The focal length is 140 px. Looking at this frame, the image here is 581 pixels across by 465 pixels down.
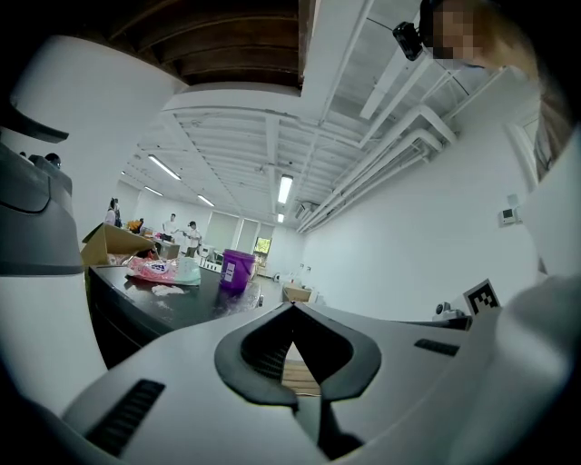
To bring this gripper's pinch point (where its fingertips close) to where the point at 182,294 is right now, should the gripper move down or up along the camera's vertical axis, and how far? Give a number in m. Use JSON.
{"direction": "down", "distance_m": 0.133}

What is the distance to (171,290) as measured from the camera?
339 mm

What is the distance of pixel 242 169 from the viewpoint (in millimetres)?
2757

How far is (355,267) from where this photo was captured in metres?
1.950

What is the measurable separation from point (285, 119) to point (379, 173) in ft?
4.505

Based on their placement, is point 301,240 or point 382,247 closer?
point 382,247

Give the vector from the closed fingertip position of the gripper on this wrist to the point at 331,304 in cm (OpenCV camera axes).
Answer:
(75.4, 120.5, 217.8)

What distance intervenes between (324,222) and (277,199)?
1449mm

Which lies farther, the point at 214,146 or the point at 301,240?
the point at 301,240

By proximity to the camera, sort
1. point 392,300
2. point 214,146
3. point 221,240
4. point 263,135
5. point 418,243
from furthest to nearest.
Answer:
point 221,240
point 214,146
point 263,135
point 392,300
point 418,243

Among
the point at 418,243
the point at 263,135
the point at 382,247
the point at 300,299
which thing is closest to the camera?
the point at 418,243

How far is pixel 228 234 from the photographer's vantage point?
426.4 cm

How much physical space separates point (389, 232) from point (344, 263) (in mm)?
1042

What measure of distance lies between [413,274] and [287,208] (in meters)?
3.478

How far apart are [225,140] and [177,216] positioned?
11.608 feet

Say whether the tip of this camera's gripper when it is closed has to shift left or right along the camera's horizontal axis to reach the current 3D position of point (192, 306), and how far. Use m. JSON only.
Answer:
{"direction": "left", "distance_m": 0.278}

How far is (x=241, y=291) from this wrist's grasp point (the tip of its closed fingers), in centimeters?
54.6

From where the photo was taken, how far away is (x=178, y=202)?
3986 mm

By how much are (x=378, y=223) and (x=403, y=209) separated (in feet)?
1.421

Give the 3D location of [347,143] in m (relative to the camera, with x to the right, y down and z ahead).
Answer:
(0.755, -1.205, 1.539)

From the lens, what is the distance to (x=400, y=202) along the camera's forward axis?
1.314 metres

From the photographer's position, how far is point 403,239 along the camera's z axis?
3.940 ft

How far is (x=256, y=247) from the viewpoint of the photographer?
4.415 m

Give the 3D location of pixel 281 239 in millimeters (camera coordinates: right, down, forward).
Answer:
(-265, 132, 4595)

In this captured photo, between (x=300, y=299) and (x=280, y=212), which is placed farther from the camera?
(x=280, y=212)

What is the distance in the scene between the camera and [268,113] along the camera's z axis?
1105mm

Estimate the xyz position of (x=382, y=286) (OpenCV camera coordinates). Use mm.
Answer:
(1048, 578, 1331)
